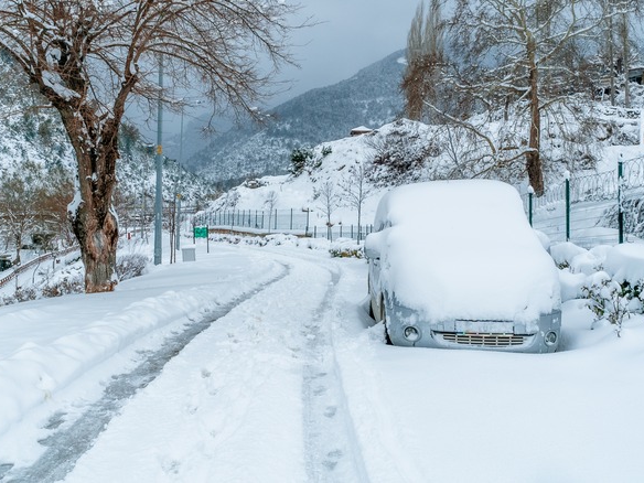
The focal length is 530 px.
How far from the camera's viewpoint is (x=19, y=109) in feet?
34.2

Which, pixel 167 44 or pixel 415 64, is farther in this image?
pixel 415 64

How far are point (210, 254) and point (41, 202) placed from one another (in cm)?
2753

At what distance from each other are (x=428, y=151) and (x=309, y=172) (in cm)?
5570

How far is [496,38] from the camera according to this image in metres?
15.1

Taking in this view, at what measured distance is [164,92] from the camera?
11.5 meters

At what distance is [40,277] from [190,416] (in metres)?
36.6

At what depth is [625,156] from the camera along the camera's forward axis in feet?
91.9

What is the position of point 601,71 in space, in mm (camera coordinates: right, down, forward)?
(8563, -5215, 15988)

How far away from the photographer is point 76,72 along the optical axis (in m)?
10.2

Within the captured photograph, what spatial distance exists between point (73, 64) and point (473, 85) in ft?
35.4

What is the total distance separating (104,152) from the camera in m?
10.7

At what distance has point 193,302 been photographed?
9.60 meters

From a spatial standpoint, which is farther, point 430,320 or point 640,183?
point 640,183

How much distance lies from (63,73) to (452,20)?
10.9m

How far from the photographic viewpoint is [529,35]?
14.6 metres

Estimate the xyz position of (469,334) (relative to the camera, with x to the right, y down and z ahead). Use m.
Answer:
(1.52, 0.96, 5.41)

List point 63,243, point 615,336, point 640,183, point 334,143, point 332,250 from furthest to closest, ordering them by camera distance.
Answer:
point 334,143 → point 63,243 → point 332,250 → point 640,183 → point 615,336

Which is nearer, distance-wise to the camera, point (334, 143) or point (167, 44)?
point (167, 44)

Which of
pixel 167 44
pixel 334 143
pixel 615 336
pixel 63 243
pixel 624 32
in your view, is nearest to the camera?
pixel 615 336

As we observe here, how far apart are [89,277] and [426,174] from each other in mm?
13261

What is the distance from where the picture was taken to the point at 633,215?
9.25 meters

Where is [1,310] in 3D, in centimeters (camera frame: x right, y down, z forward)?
(-512, 110, 845)
